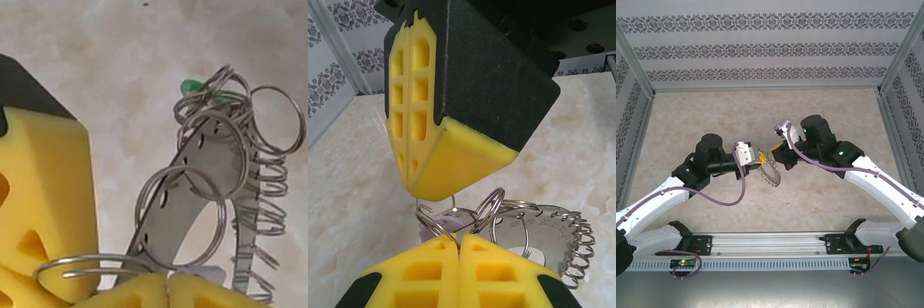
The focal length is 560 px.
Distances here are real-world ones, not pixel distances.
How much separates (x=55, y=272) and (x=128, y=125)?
1.017ft

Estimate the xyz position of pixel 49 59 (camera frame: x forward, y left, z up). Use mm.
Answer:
(464, 88, 80)

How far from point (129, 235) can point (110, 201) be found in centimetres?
2.9

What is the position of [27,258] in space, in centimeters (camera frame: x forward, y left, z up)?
(10.4, 2.3, -1.9)

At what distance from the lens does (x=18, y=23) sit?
49.4 centimetres

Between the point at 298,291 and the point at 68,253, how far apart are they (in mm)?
252

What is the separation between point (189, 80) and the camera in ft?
1.332

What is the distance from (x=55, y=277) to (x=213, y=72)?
0.318 metres

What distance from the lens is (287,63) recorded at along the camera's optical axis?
15.31 inches

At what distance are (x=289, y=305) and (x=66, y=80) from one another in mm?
242

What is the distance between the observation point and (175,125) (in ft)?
1.308

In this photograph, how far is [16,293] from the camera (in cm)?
10.5

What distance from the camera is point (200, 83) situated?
15.88 inches

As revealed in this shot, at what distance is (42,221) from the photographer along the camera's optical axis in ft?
0.338

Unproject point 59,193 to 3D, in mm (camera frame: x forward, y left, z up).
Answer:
(107, 18, -7)

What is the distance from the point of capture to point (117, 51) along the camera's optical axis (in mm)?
443

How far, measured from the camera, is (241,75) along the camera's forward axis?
0.397 metres
